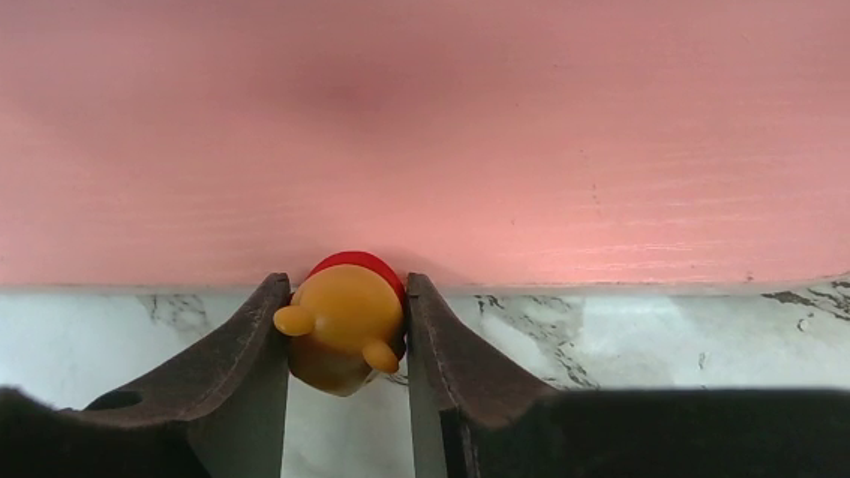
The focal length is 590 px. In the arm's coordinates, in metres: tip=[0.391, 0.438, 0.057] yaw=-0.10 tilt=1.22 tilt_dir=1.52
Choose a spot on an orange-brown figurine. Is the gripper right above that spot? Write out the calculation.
Orange-brown figurine: at (342, 321)
Spot straight below the gripper: (350, 290)
Offset right in the picture ≈ 0.003 m
Offset up in the picture ≈ -0.012 m
Picture right, in the arm's axes = (cos(yaw), sin(yaw)) = (cos(-0.10), sin(-0.10)) = (0.995, -0.100)
Picture up, in the arm's axes = (-sin(yaw), cos(yaw)) = (0.100, 0.995)
Move = offset right × picture right + offset up × picture up = 0.003 × (0.995, -0.100) + (-0.012) × (0.100, 0.995) = (0.002, -0.012) m
New position = tip + move = (0.391, 0.438) + (0.002, -0.012) = (0.393, 0.426) m
Distance to move = √(0.002² + (-0.012)²) = 0.012 m
Lined up (within 0.02 m)? 0.012 < 0.02, so yes
